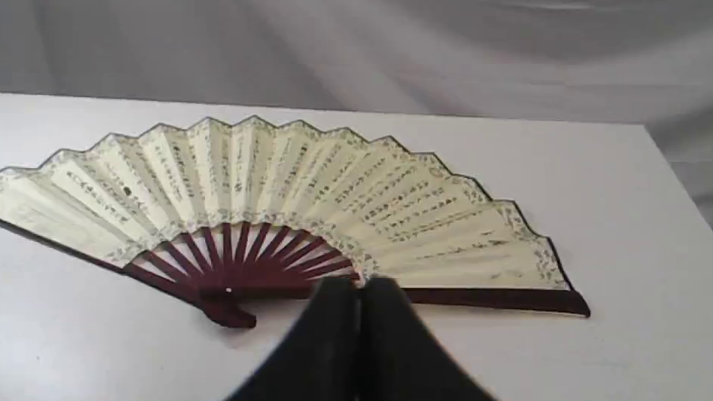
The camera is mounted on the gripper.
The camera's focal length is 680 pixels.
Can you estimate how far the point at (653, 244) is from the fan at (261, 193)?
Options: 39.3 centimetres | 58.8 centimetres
39.3 centimetres
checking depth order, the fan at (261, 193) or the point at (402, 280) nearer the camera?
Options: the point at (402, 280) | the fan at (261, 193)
the point at (402, 280)
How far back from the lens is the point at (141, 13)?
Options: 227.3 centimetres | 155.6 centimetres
155.6 centimetres
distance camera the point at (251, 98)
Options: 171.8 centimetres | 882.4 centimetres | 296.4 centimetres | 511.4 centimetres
171.8 centimetres
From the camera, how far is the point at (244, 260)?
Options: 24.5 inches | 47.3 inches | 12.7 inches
24.5 inches
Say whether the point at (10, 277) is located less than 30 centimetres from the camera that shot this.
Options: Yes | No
No
